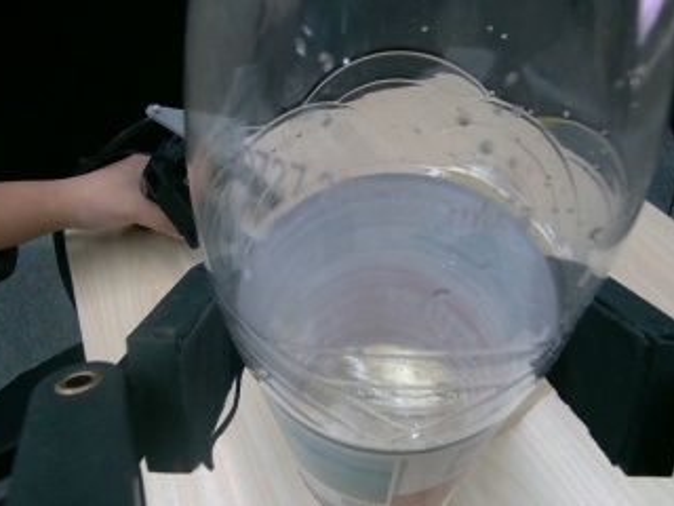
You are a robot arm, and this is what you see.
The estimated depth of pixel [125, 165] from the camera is 0.442 m.
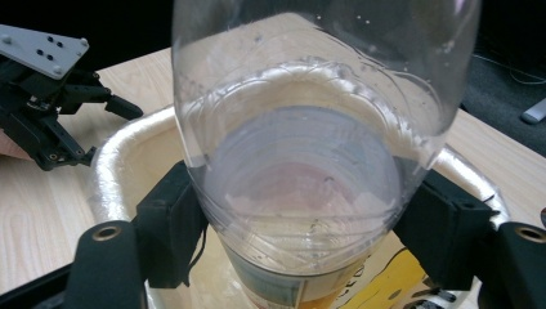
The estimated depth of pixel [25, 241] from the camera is 0.261 m.
